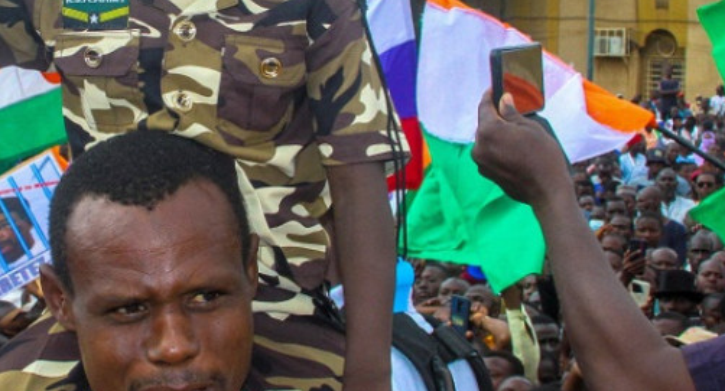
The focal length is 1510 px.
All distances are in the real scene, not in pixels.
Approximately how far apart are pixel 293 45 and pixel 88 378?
796mm

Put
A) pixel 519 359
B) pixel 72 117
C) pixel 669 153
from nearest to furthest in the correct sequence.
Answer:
pixel 72 117, pixel 519 359, pixel 669 153

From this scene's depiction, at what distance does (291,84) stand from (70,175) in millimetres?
508

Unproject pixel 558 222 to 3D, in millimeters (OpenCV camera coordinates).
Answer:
(334, 46, 2667)

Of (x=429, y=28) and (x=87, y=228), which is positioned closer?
(x=87, y=228)

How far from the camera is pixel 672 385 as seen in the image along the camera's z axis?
245cm

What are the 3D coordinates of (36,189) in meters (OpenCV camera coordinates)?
(-1.59, -0.02, 7.29)

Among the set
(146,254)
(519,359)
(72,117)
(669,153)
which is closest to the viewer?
(146,254)

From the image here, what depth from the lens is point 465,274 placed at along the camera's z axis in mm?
11290

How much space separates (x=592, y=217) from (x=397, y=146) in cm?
1106

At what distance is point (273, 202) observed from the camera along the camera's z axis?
9.67 ft

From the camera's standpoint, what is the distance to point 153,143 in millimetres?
2676

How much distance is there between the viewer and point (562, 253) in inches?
104

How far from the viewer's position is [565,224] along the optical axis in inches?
105

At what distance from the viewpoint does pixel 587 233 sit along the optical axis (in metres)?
2.67

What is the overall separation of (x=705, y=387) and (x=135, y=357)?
903 millimetres

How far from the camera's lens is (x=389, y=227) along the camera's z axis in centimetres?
293

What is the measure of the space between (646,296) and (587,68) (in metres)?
31.3

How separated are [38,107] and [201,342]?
7.07m

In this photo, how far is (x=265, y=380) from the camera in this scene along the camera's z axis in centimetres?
277

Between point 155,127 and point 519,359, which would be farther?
point 519,359

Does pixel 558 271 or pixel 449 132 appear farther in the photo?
pixel 449 132

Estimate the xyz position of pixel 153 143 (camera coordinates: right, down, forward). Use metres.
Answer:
(-0.37, -0.09, 2.68)
